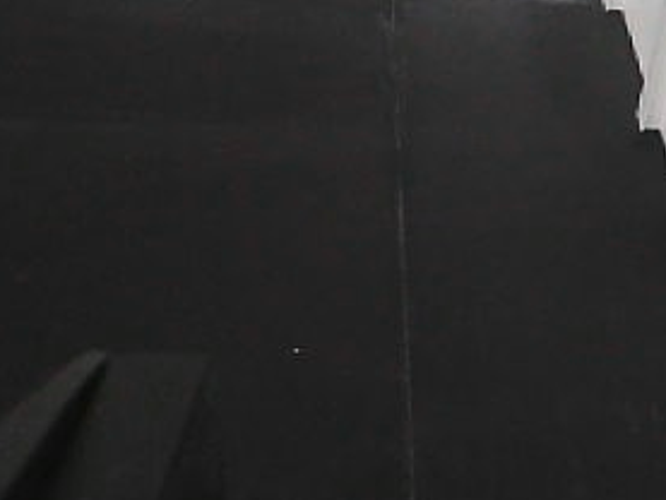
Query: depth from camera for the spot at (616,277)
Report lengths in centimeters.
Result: around 57.7 cm
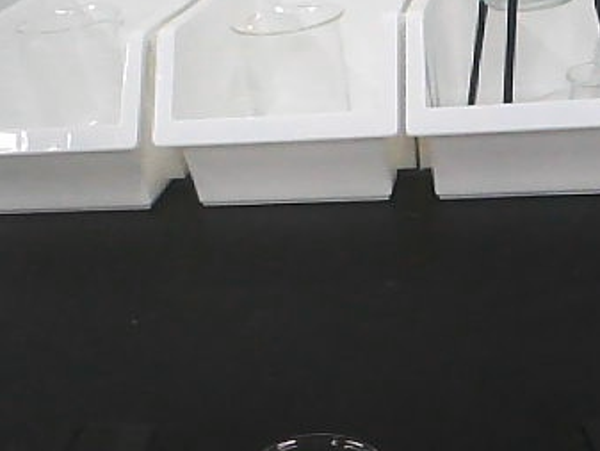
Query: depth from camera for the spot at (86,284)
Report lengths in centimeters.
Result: around 51.6 cm
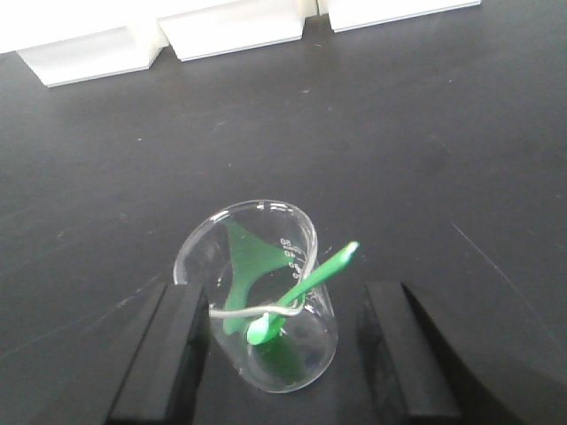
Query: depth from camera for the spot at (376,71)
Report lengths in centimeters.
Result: around 33.6 cm
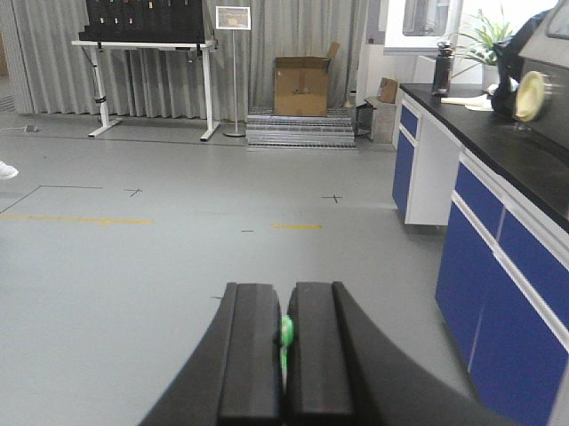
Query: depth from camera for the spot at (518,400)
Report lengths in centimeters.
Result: around 106.0 cm
